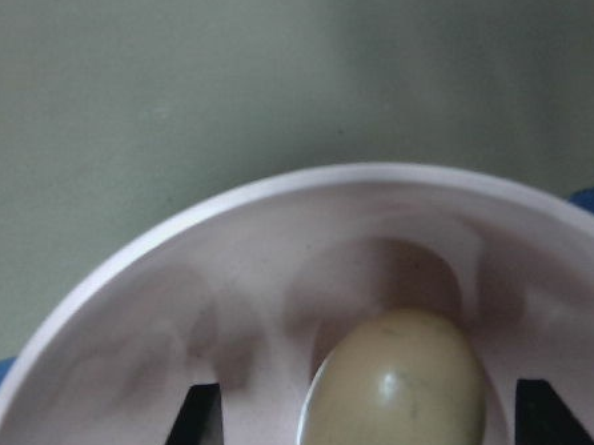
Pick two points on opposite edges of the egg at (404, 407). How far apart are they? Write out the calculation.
Real size ≈ 4.2 cm
Edge pixels: (304, 407), (484, 407)
Size in the image = 484 − 304 = 180 px
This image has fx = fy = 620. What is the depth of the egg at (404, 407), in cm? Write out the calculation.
Depth = focal length × real size / size in the image = 620 × 4.2 / 180 = 14.5 cm
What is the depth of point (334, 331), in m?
0.17
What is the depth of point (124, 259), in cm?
15.8
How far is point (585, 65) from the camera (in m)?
0.17
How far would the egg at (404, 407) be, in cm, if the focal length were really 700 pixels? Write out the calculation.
Depth = focal length × real size / size in the image = 700 × 4.2 / 180 = 16.3 cm
